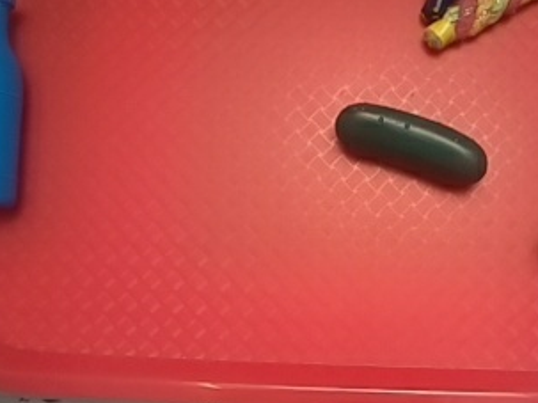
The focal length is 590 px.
What's the pickle at <412, 144>'s width, in millimeters? Answer in a sentence.
I'd put it at 29 mm.
the depth at the tray at <242, 318>, in millimeters? Tell me briefly.
295 mm.
Quick question, how long is the pickle at <412, 144>, in millimeters? Answer in a sentence.
I'd guess 76 mm.
What's the spatial distance between the tray at <242, 318> and the pickle at <412, 144>, in millimeters? Answer in a sentence.
The distance is about 121 mm.
I'd like the distance from the camera to the pickle at <412, 144>. In millimeters, please. Tell me briefly.
281 mm.
